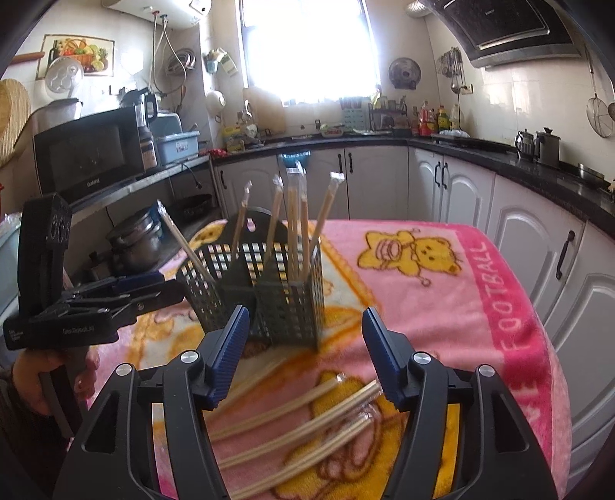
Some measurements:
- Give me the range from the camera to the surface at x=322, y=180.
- Approx. 142.7 centimeters
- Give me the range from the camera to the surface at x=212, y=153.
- Approx. 132.6 centimeters
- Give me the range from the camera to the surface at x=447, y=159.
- Approx. 85.8 centimeters
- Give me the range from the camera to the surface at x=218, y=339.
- Approx. 9.2 centimeters
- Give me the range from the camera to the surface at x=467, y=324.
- Approx. 26.4 centimeters
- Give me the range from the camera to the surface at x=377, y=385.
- Approx. 21.8 centimeters
